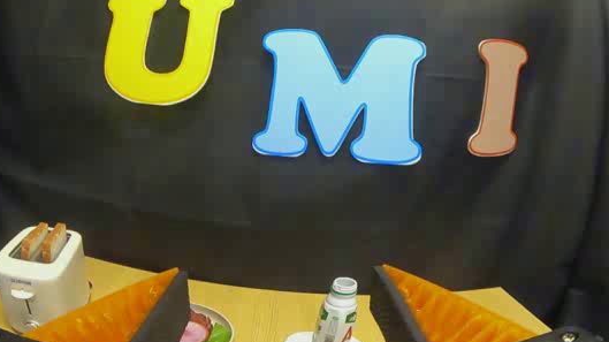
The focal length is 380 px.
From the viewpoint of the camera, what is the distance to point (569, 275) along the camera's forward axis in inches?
31.90

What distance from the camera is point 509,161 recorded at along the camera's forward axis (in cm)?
76.2

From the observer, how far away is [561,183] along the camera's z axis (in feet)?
2.51

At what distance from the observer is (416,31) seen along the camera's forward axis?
719 mm

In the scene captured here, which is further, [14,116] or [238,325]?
[14,116]

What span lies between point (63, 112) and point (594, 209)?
1358 millimetres

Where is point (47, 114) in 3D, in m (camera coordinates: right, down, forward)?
(-0.636, -0.141, 0.772)

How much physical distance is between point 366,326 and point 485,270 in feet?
1.12

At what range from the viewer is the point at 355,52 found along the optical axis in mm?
731

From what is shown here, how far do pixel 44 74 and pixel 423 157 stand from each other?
930 millimetres

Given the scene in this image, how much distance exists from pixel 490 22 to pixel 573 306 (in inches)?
33.55

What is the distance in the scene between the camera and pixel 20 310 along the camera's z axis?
1.359 feet

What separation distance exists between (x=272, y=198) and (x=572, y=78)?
0.78 metres

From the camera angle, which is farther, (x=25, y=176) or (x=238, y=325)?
(x=25, y=176)

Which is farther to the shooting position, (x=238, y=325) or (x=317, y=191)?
(x=317, y=191)

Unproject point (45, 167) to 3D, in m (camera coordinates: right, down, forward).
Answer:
(-0.651, 0.011, 0.796)

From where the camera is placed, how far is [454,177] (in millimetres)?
771

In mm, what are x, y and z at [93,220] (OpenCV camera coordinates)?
(-507, 153, 814)

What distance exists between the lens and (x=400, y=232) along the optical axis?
0.79 m

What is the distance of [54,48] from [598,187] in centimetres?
143.5

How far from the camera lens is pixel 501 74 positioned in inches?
28.70
